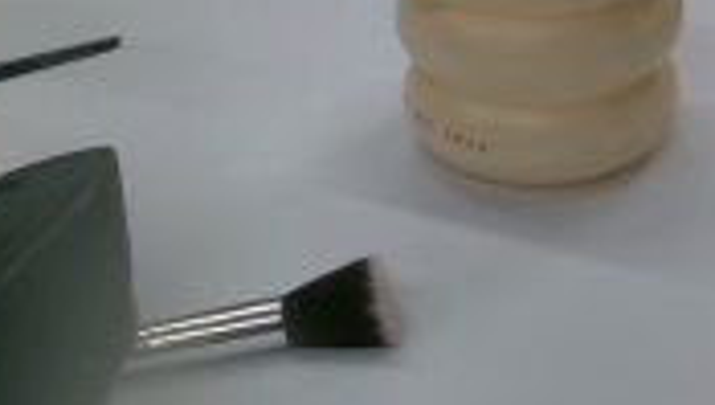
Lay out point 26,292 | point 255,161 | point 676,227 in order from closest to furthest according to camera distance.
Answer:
point 26,292, point 676,227, point 255,161

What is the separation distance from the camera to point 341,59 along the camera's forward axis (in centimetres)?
40.7

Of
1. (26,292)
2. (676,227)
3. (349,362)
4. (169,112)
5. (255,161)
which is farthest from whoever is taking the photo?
(169,112)

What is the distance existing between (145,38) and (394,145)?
0.172 m

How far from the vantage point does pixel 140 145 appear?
36.3cm

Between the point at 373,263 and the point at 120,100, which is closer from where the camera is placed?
the point at 373,263

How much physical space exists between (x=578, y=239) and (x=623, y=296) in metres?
0.030

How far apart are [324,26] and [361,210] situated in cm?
16.2

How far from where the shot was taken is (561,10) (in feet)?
0.856

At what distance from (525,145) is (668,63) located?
0.205 feet

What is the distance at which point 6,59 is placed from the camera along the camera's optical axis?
44.5cm

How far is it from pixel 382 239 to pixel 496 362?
0.068 metres

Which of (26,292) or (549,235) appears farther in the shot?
(549,235)

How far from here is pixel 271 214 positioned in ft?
1.021

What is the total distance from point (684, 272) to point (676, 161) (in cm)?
6.1

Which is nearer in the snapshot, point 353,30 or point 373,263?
point 373,263

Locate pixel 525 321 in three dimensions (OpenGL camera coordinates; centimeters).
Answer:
(4.8, -3.4, -25.2)

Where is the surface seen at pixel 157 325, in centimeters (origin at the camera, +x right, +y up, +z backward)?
(-5.3, -3.3, -25.6)

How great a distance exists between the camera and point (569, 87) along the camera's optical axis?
275 mm

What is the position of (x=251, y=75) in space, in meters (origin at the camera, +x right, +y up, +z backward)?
(-0.046, 0.057, -0.403)

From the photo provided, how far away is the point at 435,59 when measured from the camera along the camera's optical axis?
0.292 meters

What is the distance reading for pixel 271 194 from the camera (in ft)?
1.058

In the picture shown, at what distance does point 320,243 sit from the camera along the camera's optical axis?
29.5 cm
